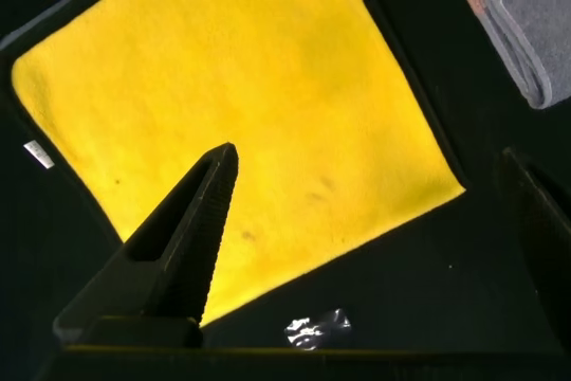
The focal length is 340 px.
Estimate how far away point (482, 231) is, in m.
0.282
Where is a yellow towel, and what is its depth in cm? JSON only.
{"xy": [165, 78], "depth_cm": 27.4}
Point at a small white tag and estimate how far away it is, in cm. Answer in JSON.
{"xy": [32, 146], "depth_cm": 28.7}
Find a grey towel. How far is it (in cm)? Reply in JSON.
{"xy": [565, 41], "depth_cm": 24.6}
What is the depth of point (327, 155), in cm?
27.8
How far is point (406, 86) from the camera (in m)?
0.267
